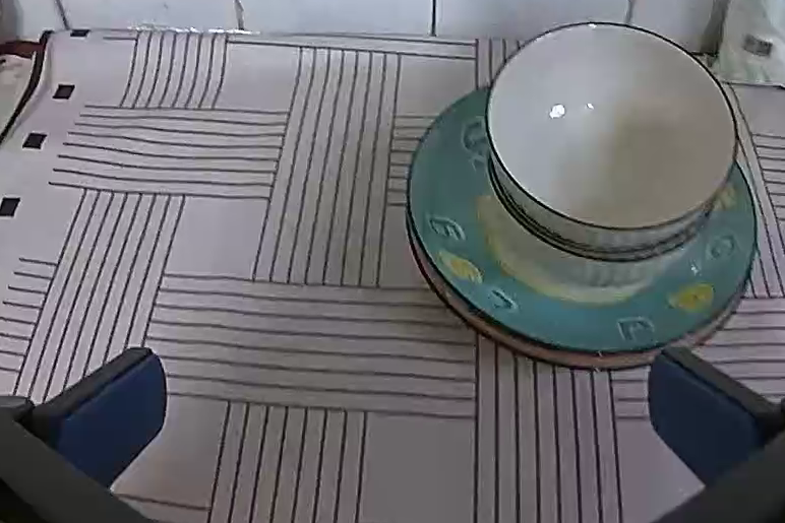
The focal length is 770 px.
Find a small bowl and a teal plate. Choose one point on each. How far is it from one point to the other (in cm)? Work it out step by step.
Small bowl: pixel (607, 126), depth ≈ 37.4 cm
Teal plate: pixel (698, 286), depth ≈ 39.0 cm
Gap across the image ≈ 10.2 cm
Depth gap = 39.0 − 37.4 = 1.6 cm
Total distance = √(gap across the image² + depth gap²) = √(10.2² + 1.6²) = 10.3 cm
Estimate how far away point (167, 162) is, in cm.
49.6
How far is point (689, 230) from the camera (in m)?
0.334
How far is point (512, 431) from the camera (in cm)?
37.4
